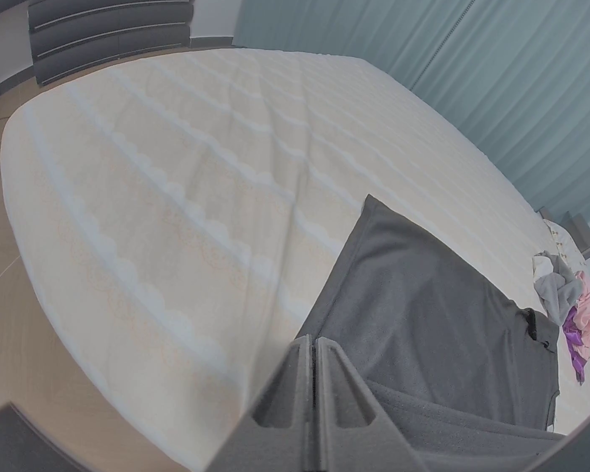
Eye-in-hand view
estimated 3D distance, pixel (356, 49) to pixel (427, 110) (inches) = 31.1
Distance (pixel (497, 347), pixel (201, 220)) (inches) = 15.9
distance camera to pixel (356, 49) (inches) = 45.8
pixel (427, 110) camera distance (inches) = 32.7
distant one of pixel (201, 220), pixel (506, 218) = pixel (506, 218)
pixel (497, 347) camera distance (inches) = 8.3
real distance pixel (444, 342) to pixel (305, 89) (inches) = 20.1
